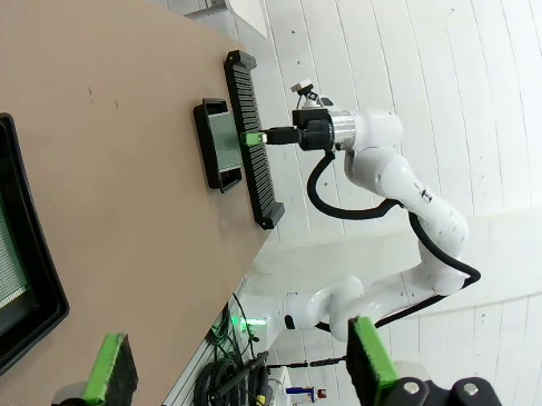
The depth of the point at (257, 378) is 1.27 meters.
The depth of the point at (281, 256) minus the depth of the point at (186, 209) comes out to 1.64 meters.
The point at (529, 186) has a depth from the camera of 1.97 meters.
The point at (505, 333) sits 2.17 meters from the camera.
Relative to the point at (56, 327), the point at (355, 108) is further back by 1.77 meters.
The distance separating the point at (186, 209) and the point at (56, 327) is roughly 0.36 meters.
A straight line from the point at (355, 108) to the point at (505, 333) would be 1.70 meters long.
